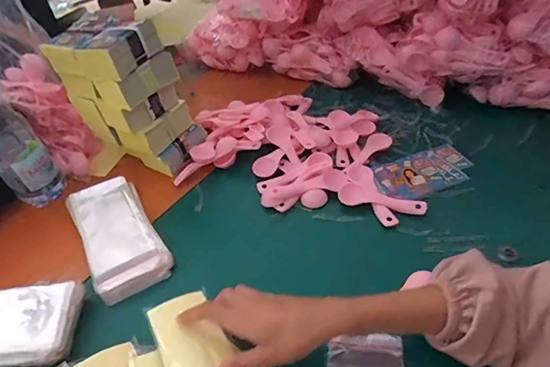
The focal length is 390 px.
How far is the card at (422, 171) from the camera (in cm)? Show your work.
Edge pixels: (380, 189), (469, 160)
True span across the line of sight ≈ 13.5 cm
Span in the image = √((469 − 380)² + (189 − 160)²) = 94 px
Distance = focal length × true span ÷ span in the image = 390 × 13.5 ÷ 94 = 56.0 cm
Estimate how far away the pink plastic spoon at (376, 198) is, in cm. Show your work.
Edge pixels: (337, 192), (427, 205)
True span across the line of sight ≈ 12.2 cm
Span in the image = √((427 − 337)² + (205 − 192)²) = 91 px
Distance = focal length × true span ÷ span in the image = 390 × 12.2 ÷ 91 = 52.3 cm
